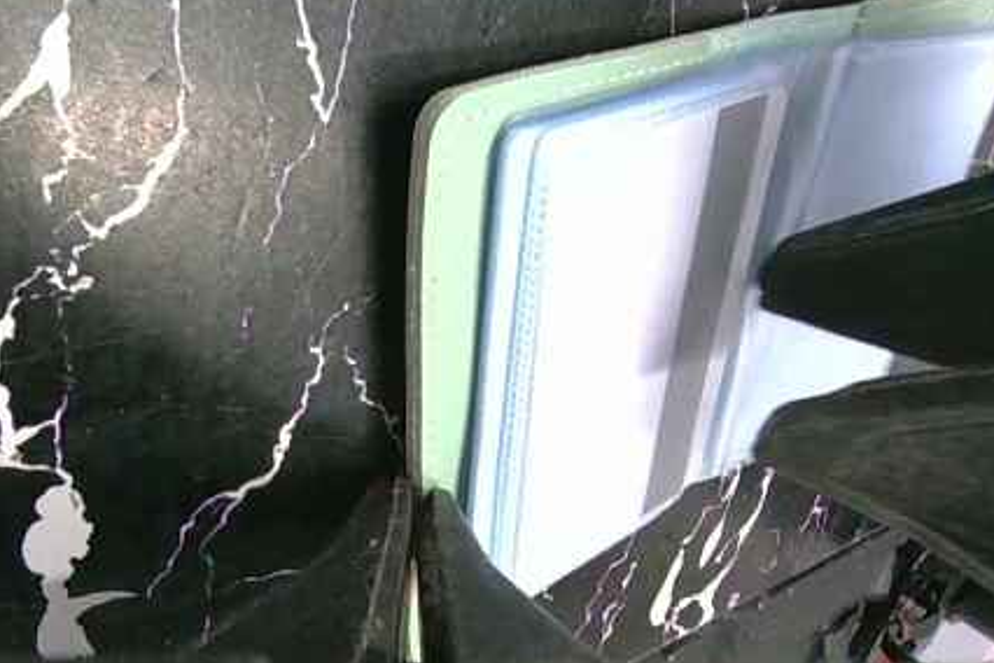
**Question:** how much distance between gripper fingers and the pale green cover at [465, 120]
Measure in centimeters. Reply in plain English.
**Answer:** About 6.3 centimeters from the pale green cover at [465, 120].

